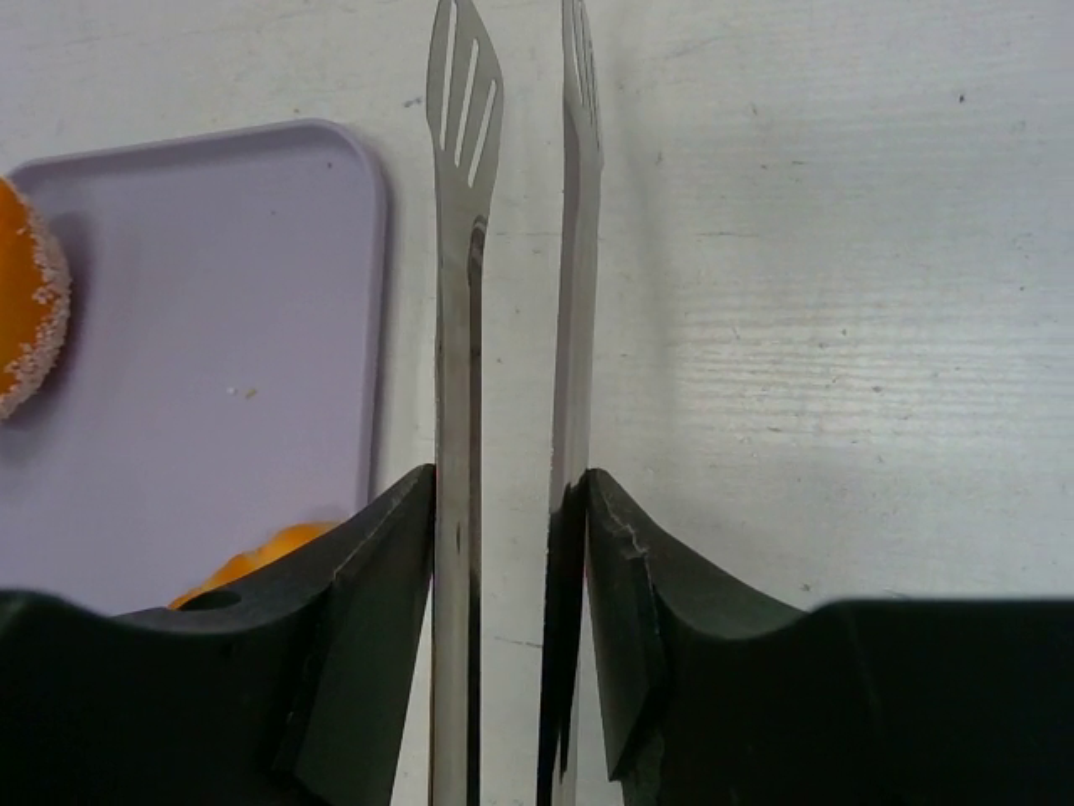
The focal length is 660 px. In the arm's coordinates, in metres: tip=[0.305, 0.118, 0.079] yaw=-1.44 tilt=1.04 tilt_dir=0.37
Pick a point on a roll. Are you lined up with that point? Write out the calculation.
Roll: pixel (20, 319)
Spot straight below the gripper: (590, 486)
Error right in the image ~ -0.230 m
Error up in the image ~ 0.066 m
Image right, in the arm's axes = (cos(yaw), sin(yaw)) = (cos(-1.44), sin(-1.44)) = (0.130, -0.991)
Image up, in the arm's axes = (-sin(yaw), cos(yaw)) = (0.991, 0.130)
Move = error right * image right + error up * image up = -0.230 * (0.130, -0.991) + 0.066 * (0.991, 0.130) = (0.036, 0.237) m
Target = tip + move = (0.305, 0.118) + (0.036, 0.237) = (0.341, 0.355) m
Length of the move = sqrt(0.036**2 + 0.237**2) = 0.240 m
Lined up (within 0.02 m)? 0.240 >= 0.02, so no
